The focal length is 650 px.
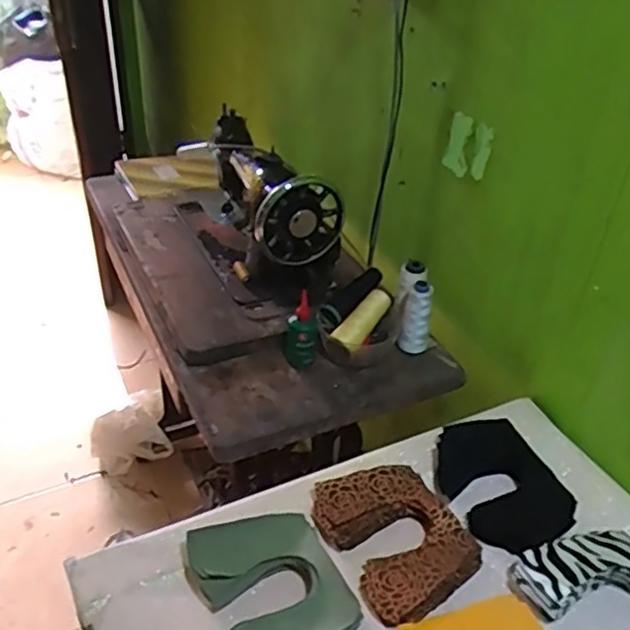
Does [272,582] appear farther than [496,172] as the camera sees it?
No

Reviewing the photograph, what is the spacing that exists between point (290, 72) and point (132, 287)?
1.940ft

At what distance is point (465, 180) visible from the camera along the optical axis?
956 millimetres

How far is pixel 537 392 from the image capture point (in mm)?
920

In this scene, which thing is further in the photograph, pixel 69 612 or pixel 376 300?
pixel 69 612

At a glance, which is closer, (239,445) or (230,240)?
(239,445)

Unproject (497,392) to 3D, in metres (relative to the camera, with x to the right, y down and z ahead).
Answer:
(0.277, 0.118, 0.990)

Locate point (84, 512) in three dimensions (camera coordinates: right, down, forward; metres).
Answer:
(-0.585, 0.500, 1.653)

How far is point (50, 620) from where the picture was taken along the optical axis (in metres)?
1.382

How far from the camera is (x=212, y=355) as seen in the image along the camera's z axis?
946mm

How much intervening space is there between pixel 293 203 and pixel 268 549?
1.622 ft

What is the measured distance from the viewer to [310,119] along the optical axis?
137.7 cm

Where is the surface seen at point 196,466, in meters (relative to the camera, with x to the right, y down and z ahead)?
(-0.315, 0.402, 1.730)

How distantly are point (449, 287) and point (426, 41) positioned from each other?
37.6 centimetres

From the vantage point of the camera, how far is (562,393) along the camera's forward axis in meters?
0.881

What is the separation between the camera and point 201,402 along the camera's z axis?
899 mm

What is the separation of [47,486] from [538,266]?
1.403 m

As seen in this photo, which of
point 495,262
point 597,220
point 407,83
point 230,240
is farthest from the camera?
point 230,240

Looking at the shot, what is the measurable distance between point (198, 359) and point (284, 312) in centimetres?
16.4

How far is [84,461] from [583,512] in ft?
4.532

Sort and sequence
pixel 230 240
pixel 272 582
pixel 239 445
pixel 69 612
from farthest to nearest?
pixel 69 612, pixel 230 240, pixel 239 445, pixel 272 582

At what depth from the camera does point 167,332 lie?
985 millimetres

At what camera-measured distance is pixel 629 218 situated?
0.707 meters
